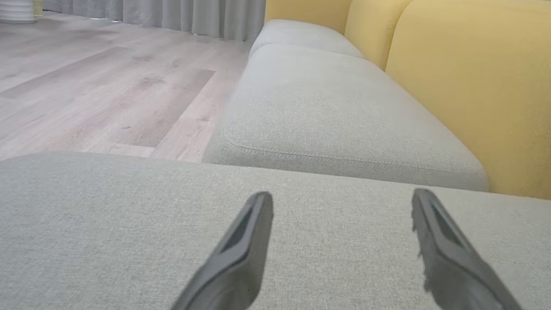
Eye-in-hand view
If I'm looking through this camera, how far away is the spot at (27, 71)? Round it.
Estimated at 6 feet.
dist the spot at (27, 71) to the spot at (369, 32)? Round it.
They're about 6 feet apart.
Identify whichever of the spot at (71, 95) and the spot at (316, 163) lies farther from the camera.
The spot at (71, 95) lies farther out.
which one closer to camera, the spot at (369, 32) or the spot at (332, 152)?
The spot at (332, 152) is nearer the lens.
